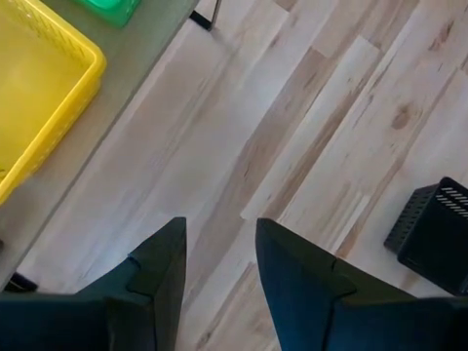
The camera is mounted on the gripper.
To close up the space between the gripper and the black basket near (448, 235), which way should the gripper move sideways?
right
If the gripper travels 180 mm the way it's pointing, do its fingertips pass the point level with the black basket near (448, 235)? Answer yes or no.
no
